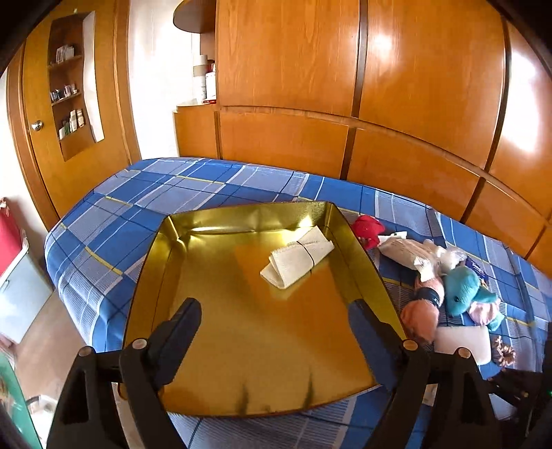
The real-world width of the white cloth at (x=296, y=257) is close to 5 centimeters.
Of the gold box at (x=220, y=352) and the white cloth at (x=296, y=257), the one with the larger depth is the white cloth.
